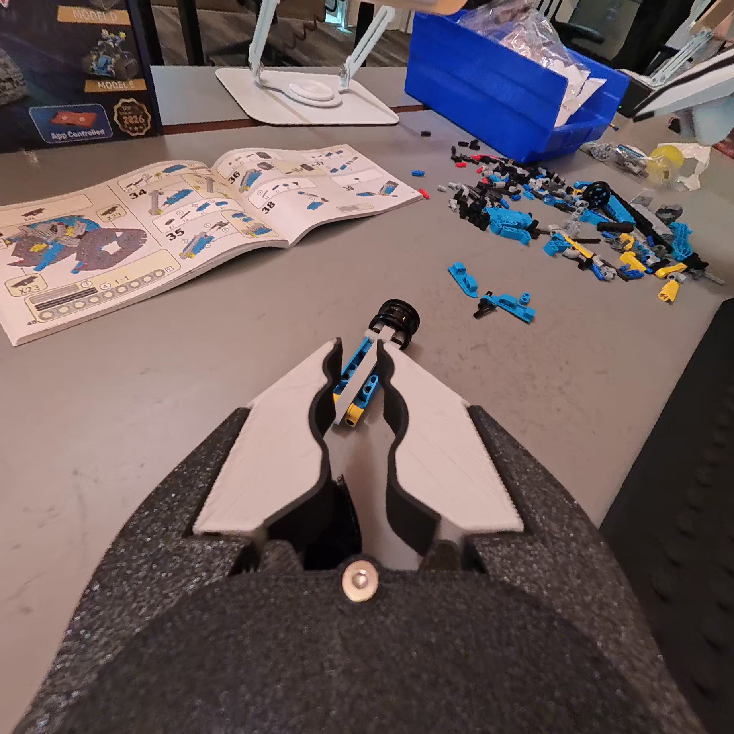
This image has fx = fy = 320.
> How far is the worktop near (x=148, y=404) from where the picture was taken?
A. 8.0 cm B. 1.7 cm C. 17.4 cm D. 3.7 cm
C.
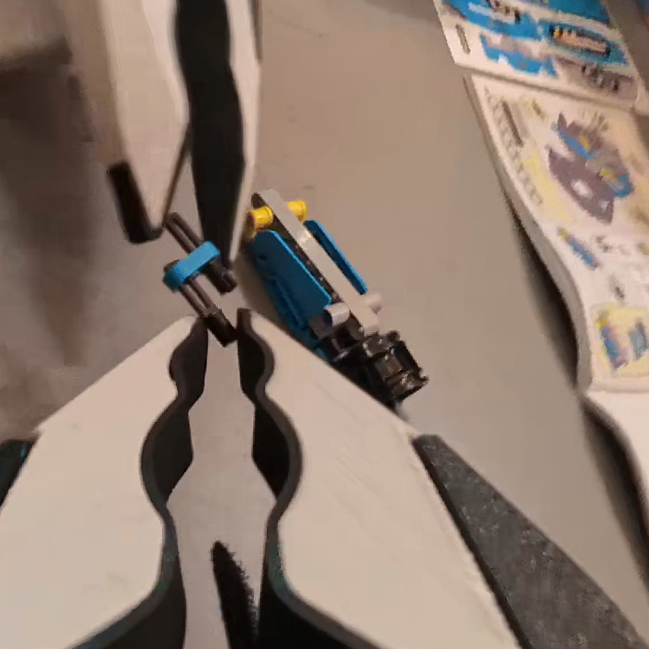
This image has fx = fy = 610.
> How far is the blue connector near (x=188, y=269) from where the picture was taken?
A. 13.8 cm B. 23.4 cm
A.
